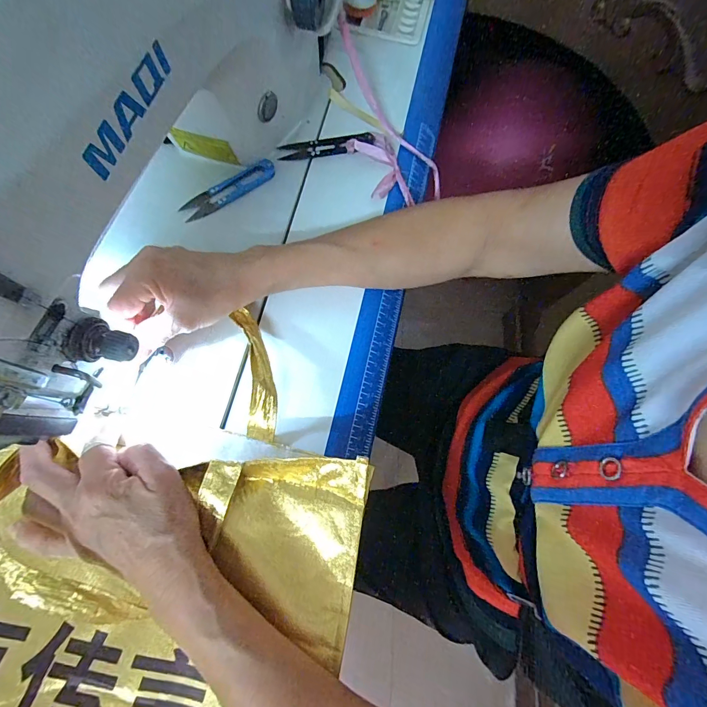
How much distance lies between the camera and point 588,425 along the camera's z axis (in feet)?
0.815

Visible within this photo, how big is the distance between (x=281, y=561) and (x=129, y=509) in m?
0.111

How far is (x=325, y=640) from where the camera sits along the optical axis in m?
0.248

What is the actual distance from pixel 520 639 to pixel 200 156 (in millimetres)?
579

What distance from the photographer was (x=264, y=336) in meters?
0.324

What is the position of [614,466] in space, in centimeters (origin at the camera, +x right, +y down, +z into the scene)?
(16.4, 7.1, 22.3)

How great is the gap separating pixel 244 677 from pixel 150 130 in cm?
31.0

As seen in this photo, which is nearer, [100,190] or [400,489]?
[100,190]

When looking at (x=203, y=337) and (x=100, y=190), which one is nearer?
(x=100, y=190)

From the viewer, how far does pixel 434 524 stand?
485 mm

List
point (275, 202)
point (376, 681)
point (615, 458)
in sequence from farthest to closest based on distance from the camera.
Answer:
point (376, 681)
point (275, 202)
point (615, 458)

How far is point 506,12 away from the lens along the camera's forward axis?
615 mm

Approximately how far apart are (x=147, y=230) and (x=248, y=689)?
0.366m

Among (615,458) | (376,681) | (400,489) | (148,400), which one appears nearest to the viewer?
(615,458)

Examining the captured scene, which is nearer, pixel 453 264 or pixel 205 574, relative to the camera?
pixel 205 574

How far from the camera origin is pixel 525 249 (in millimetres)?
295

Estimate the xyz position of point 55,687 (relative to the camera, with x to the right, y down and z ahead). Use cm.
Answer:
(-19.4, 21.7, 23.2)

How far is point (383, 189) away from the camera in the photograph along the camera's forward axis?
0.366 metres

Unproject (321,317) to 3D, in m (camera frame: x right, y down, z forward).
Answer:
(-0.029, -0.033, 0.329)

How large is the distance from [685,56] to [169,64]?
721mm

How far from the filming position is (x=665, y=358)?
0.208 m

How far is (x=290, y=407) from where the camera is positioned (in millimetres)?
310

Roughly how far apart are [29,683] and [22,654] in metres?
0.018
